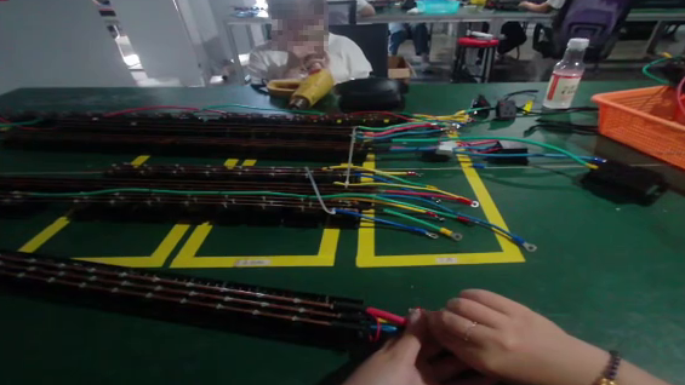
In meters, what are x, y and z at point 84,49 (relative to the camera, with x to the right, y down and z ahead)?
(-0.987, -0.736, 1.554)

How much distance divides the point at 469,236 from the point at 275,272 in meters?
0.245

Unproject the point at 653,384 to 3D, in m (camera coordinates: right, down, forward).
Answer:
(0.220, 0.181, 0.252)

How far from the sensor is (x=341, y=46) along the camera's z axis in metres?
1.306

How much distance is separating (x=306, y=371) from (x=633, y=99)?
0.850 metres

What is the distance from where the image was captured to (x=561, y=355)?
0.866ft

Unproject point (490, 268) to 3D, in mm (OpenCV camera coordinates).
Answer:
(175, 118, 434)

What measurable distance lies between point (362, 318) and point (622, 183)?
0.481 meters

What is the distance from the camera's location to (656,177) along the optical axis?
516mm

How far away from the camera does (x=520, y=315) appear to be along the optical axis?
0.279 metres

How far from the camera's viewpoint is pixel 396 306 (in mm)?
386

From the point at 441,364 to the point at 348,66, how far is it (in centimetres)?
126.5

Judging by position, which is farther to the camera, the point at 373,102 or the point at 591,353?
the point at 373,102

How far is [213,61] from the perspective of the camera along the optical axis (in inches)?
136.51

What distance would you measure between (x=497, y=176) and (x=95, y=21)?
1.812 meters

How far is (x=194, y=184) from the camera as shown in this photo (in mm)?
580

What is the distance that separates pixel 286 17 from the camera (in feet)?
3.764

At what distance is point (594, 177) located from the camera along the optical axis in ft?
1.852

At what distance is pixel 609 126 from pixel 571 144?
3.45 inches
